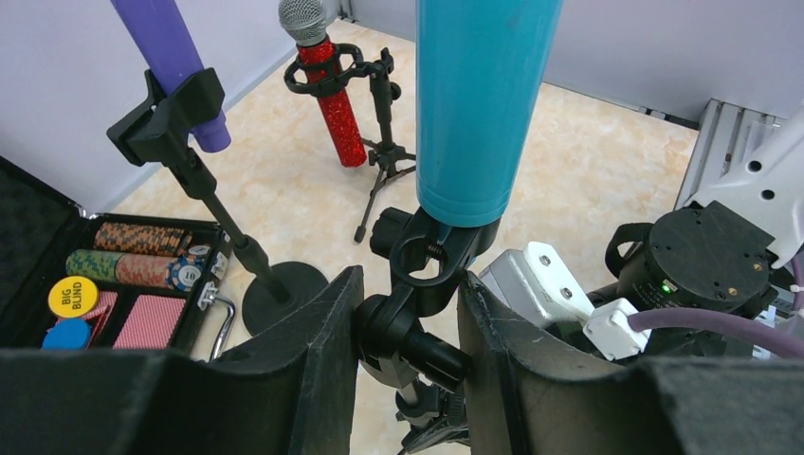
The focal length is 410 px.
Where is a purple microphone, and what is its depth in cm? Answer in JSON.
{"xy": [176, 52], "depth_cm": 26.4}
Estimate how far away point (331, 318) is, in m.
0.10
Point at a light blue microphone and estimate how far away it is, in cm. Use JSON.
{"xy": [484, 38], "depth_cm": 8.1}
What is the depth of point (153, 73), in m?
0.27
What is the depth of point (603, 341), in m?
0.19
